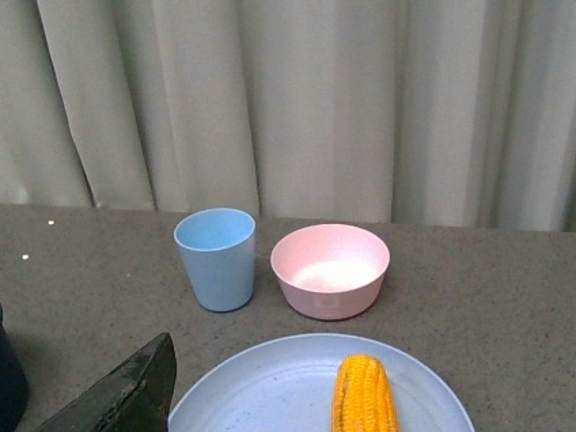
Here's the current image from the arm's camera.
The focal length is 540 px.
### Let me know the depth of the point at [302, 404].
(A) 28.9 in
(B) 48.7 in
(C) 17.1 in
(C)

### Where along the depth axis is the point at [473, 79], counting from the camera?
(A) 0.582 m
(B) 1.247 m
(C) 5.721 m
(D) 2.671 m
(A)

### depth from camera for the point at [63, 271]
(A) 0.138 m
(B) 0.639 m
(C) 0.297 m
(B)

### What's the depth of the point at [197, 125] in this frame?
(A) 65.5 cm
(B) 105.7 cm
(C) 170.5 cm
(A)

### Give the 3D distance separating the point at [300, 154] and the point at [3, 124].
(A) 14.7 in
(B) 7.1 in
(A)

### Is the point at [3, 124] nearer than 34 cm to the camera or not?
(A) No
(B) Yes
(A)

